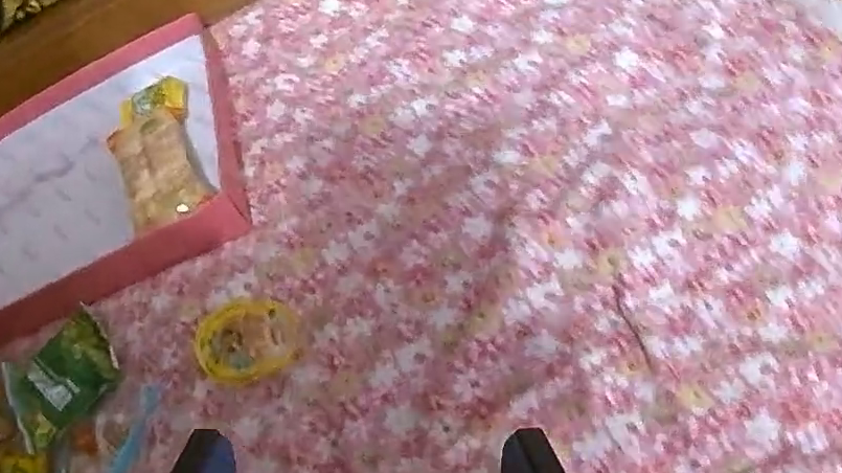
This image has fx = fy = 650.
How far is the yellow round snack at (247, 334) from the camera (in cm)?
28.8
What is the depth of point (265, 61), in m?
0.39
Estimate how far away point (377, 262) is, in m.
0.29
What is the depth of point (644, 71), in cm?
30.0
